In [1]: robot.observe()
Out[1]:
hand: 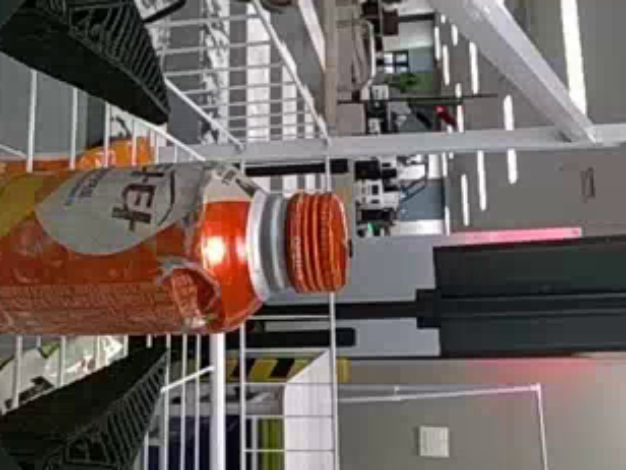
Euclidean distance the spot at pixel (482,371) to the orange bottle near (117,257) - 1.95 meters.
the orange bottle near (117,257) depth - 0.14 meters.
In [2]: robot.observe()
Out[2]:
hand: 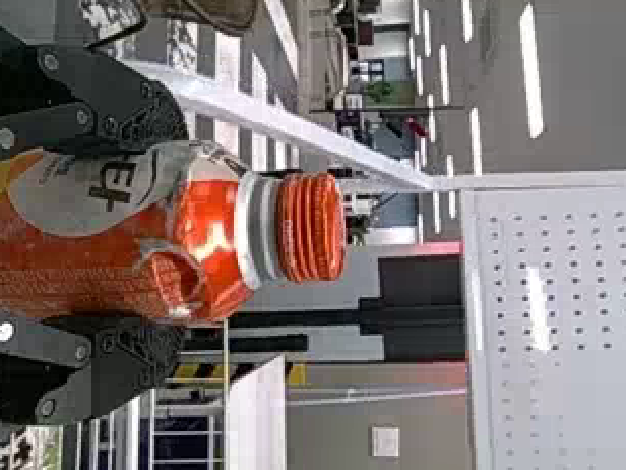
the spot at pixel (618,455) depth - 0.39 meters.
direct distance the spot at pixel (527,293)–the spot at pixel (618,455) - 0.17 meters.
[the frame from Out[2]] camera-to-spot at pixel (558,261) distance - 0.42 meters.
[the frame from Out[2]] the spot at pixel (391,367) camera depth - 1.99 meters.
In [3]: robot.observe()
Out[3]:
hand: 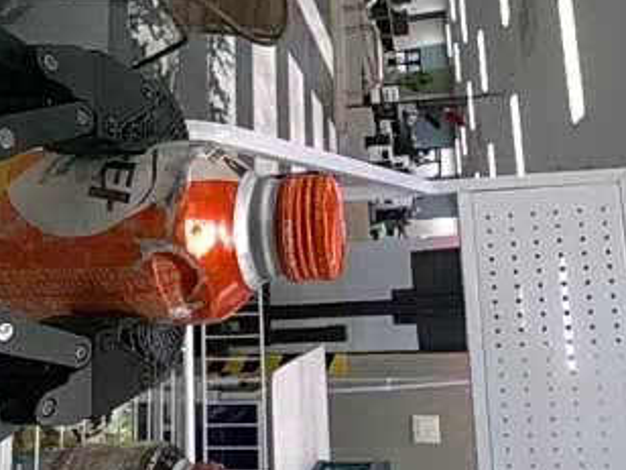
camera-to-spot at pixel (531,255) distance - 0.47 meters.
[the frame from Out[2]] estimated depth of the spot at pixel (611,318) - 0.40 meters.
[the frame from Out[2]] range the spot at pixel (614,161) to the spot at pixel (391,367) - 2.03 meters.
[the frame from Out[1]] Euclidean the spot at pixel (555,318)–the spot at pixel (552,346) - 0.09 meters.
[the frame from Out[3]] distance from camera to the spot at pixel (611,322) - 0.45 meters.
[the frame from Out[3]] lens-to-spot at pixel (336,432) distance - 2.12 meters.
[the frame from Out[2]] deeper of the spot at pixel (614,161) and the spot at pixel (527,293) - The spot at pixel (614,161).
